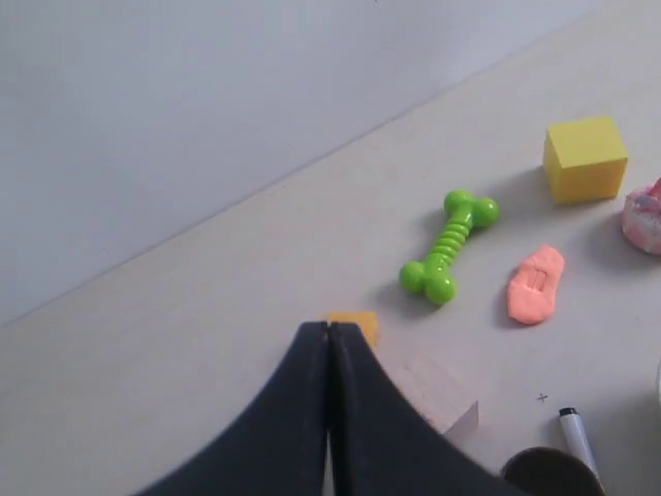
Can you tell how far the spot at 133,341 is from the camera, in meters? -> approx. 0.579 meters
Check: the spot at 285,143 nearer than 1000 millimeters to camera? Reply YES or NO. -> YES
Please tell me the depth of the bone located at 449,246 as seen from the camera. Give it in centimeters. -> approx. 51.5 centimeters
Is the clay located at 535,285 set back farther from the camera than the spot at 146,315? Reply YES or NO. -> NO
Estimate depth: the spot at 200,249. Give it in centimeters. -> approx. 63.6 centimeters
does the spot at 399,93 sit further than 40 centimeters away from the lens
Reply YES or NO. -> YES
